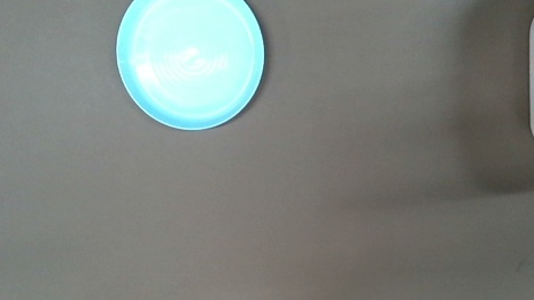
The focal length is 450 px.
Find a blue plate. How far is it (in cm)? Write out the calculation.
Position in the image: (190, 38)
Edge pixels: (117, 52), (263, 52)
Size in pixels = 263 - 117 = 146 px
True size ~ 18.3 cm
Distance = focal length * true size / size in pixels = 450 * 18.3 / 146 = 56.4 cm
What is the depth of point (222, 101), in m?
0.57
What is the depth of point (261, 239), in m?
0.62
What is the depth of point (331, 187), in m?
0.60
